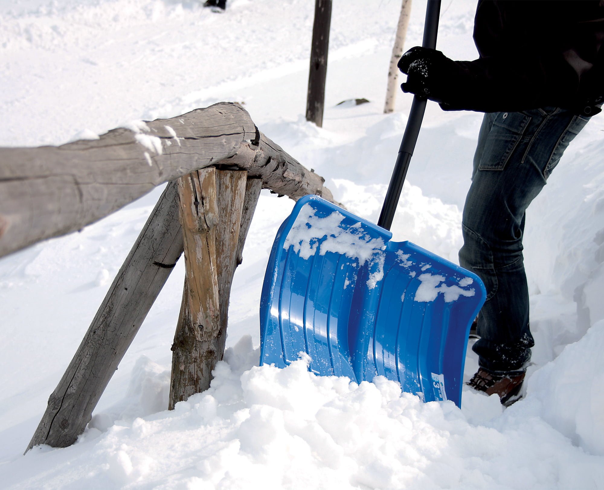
I want the one farther from the camera, the brown leather boot seen at x=498, y=385 or the black glove seen at x=430, y=74.
That's the brown leather boot.
distance from camera to the spot at x=411, y=277?
The depth is 1.82 m.
I need to know: is the spot at x=431, y=309 over 4 m from the camera?
nope
